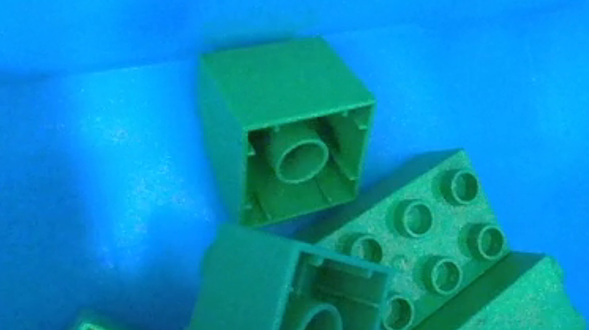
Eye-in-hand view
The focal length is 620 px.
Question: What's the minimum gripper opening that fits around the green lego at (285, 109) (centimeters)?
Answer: 3.9 centimeters

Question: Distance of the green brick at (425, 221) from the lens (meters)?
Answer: 0.151 meters

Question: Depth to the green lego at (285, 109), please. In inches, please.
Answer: 5.1 inches

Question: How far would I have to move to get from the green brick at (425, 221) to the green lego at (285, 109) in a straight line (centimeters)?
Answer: 4.6 centimeters

